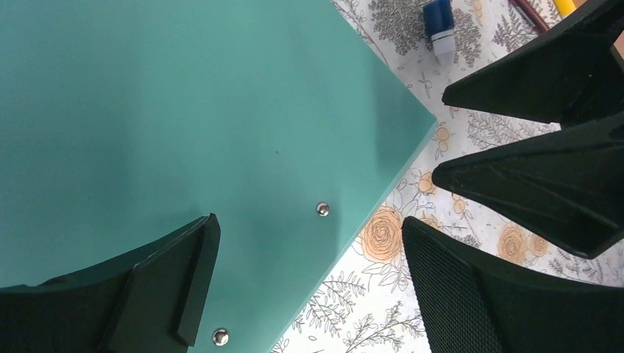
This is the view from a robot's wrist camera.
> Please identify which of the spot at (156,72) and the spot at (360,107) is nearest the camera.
The spot at (156,72) is in front.
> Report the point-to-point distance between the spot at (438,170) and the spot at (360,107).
Best guess: 0.070 m.
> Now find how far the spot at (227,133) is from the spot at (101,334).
I'd say 0.124 m.
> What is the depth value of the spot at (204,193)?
It's 0.166 m away.
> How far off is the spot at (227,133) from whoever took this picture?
Maybe 0.176 m.
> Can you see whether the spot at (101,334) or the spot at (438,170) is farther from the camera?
That's the spot at (438,170).
